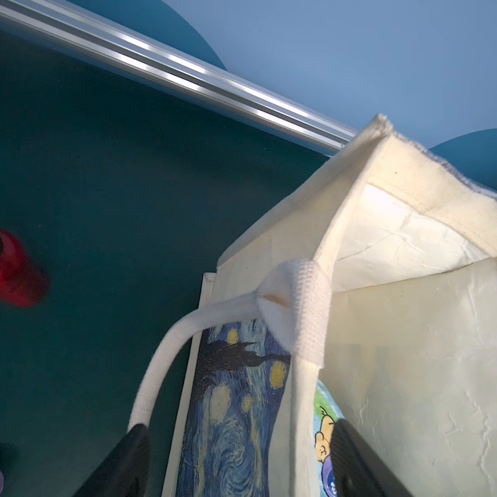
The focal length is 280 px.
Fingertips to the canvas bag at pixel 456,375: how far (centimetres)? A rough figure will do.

22

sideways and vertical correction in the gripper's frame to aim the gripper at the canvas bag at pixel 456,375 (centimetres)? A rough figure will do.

17 right, 9 down

